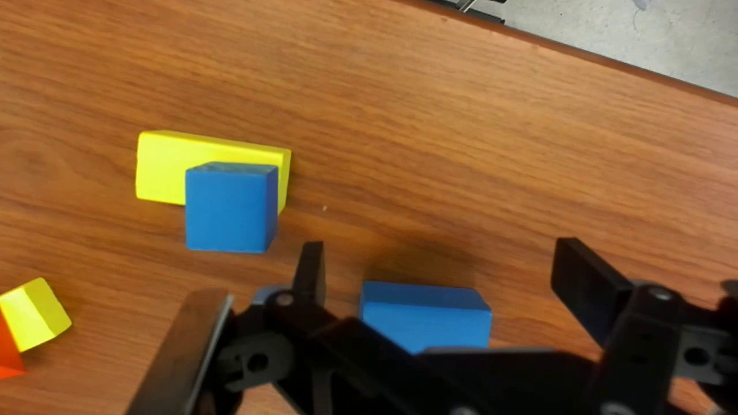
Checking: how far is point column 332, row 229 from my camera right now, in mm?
217 millimetres
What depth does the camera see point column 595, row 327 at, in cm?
13.3 centimetres
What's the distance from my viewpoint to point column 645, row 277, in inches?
8.9 inches
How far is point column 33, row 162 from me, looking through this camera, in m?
0.208 metres
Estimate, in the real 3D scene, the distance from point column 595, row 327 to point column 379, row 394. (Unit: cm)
8.9 centimetres
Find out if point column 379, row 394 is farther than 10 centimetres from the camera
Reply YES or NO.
NO
